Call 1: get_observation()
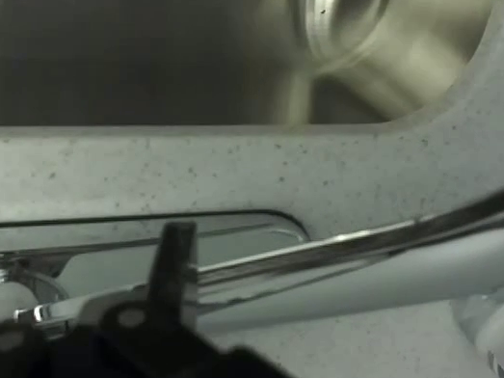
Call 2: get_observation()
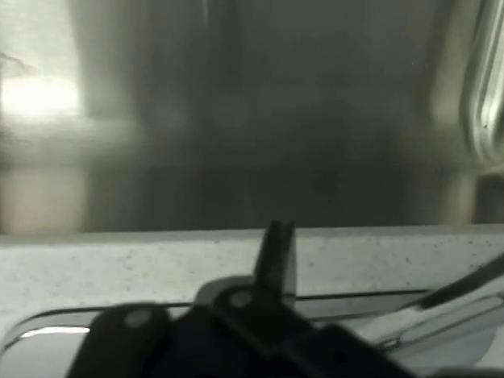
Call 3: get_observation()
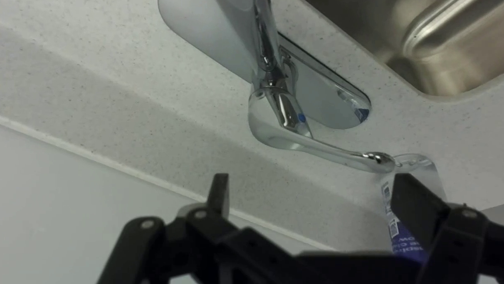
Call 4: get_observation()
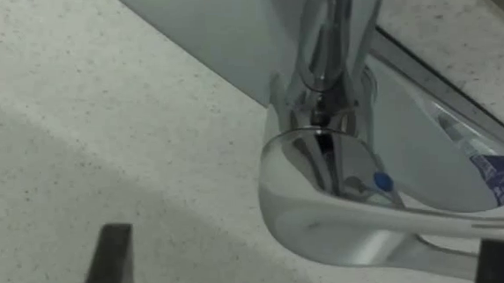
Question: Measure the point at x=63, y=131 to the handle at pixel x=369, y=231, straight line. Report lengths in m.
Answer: 0.207 m

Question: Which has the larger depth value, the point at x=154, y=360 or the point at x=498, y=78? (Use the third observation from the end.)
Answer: the point at x=498, y=78

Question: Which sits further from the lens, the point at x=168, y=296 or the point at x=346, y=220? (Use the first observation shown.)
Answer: the point at x=346, y=220

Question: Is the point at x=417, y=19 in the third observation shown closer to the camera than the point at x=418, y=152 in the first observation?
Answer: no

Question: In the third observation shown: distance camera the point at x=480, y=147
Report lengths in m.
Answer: 0.381 m

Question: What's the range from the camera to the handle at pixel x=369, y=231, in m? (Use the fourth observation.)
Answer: 0.204 m

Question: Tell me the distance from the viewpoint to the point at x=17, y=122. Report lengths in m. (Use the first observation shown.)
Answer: 0.244 m

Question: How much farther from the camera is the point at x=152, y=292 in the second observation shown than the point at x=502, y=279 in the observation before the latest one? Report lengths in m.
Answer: 0.176 m

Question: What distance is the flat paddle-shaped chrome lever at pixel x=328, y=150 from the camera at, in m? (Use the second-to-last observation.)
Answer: 0.216 m

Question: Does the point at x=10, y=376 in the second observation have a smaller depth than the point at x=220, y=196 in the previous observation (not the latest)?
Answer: no

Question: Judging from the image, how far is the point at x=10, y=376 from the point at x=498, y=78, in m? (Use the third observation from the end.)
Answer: 0.343 m

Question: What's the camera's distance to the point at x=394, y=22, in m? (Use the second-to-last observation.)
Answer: 0.412 m

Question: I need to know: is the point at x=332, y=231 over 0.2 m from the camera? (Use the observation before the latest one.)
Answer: yes

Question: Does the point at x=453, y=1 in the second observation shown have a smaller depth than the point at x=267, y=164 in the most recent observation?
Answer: no

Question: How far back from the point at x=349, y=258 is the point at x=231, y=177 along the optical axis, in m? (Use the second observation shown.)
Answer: 0.106 m

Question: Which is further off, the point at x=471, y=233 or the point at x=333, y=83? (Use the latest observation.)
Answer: the point at x=333, y=83

